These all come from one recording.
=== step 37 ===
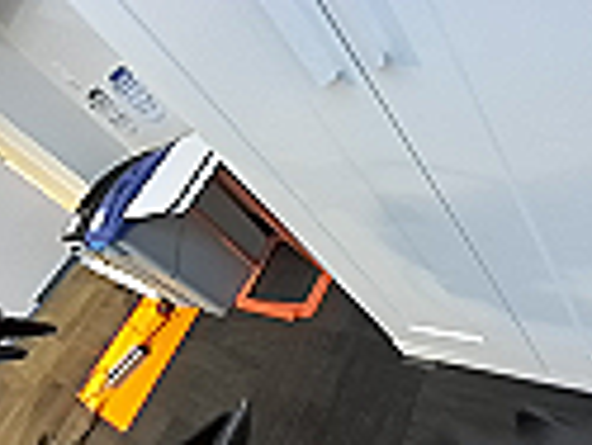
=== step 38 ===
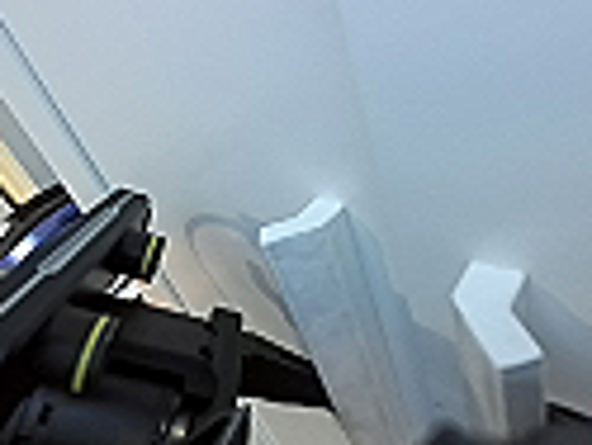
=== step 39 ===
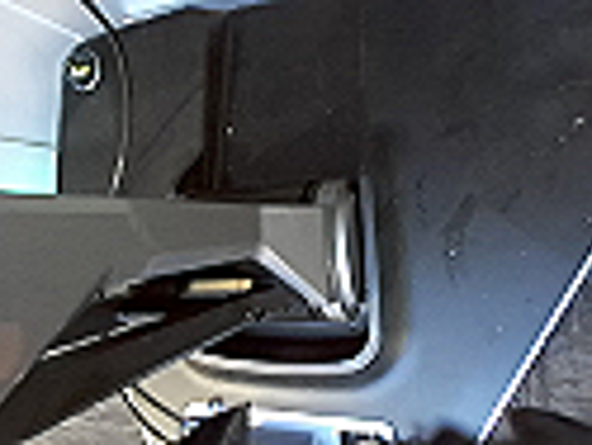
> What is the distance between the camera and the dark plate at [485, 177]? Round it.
14 inches
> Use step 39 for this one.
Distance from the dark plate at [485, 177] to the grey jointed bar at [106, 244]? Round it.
13 inches
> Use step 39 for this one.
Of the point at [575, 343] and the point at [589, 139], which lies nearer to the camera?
the point at [589, 139]
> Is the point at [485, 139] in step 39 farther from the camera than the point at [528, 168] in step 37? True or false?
false
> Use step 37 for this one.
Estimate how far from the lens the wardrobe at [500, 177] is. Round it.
20 inches
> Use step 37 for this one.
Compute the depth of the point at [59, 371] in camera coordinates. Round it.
93 inches
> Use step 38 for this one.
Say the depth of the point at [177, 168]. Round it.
9 inches
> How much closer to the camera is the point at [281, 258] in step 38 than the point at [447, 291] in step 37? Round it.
27 inches
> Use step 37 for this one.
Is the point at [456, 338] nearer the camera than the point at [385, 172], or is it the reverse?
the point at [385, 172]
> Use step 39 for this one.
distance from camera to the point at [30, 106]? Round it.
24 inches
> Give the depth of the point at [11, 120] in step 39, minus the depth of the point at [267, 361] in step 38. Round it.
15 inches
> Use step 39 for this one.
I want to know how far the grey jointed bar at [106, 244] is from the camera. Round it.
6 inches
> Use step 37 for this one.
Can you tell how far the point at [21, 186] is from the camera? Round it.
87 inches
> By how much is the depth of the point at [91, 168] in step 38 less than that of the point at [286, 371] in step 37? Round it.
42 inches
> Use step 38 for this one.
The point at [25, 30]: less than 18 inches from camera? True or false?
true
